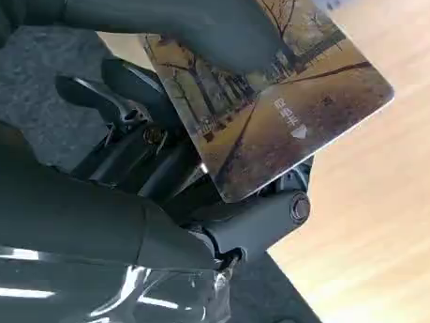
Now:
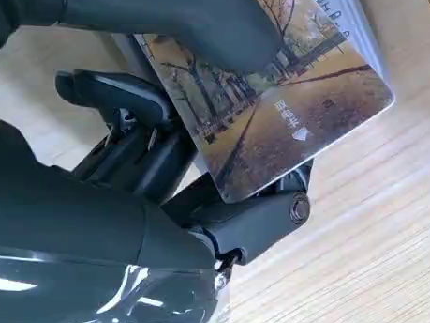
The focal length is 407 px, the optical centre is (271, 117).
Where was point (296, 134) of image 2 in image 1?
moved
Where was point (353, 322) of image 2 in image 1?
[414, 190]
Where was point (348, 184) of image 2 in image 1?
[420, 60]
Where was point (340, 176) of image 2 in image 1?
[413, 51]
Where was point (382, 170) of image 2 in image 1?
out of view
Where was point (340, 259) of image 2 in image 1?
[407, 131]
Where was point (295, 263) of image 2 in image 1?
[366, 134]
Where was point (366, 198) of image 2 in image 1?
out of view
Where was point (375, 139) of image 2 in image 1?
out of view
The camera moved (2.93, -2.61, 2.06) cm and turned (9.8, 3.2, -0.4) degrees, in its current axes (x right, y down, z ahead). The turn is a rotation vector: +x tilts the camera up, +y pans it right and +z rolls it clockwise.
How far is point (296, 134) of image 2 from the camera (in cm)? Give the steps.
In image 1: it moved, so can't triangulate
Depth ≈ 12.7 cm
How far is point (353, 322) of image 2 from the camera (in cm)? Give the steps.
In image 1: (414, 190)
Lens distortion: small
With the camera's turn undone = (414, 190) rotated by (-9.8, -3.2, 0.4) degrees = (394, 264)
Parallax in y = 264 − 322 = -58 px
Pixels from centre = 264 − 117 = 147 px
Depth = (focal length × move down − pixels from centre × move ahead) ÷ parallax = (407 × (-2.61) − 147 × 2.06) ÷ (-58) = (-1062.27 − 302.82) ÷ (-58) = -1365.09 ÷ (-58) = 23.5 cm
